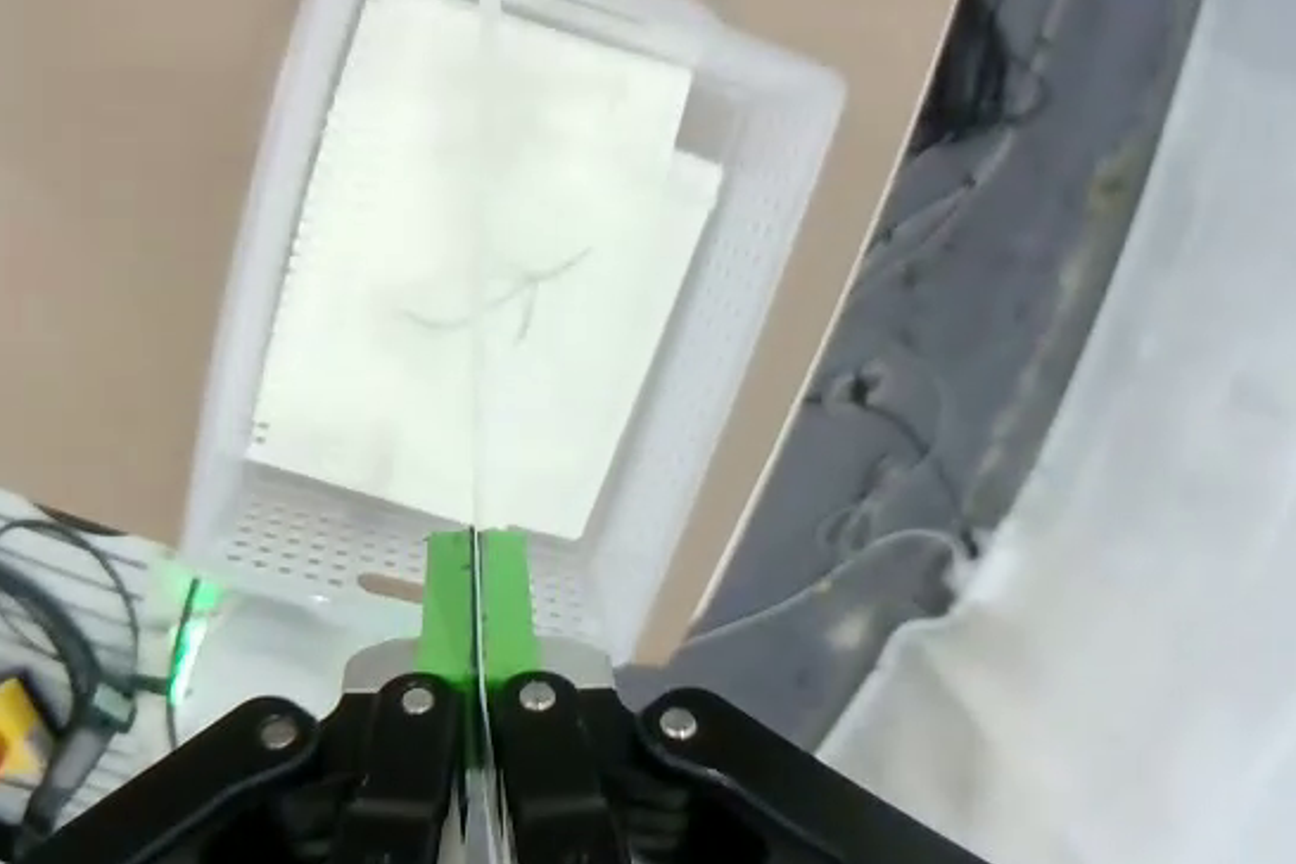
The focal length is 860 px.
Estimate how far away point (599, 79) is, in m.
0.38
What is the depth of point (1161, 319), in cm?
121.1
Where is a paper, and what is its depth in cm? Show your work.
Location: (594, 214)
Endpoints: (412, 506), (561, 31)
Span in the image = √((561 − 412)² + (506 − 31)²) = 498 px
Real span ≈ 24.3 cm
Distance = focal length × real span ÷ span in the image = 860 × 24.3 ÷ 498 = 42.0 cm
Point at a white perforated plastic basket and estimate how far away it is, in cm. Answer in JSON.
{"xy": [278, 535], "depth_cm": 39.2}
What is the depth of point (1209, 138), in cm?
116.0
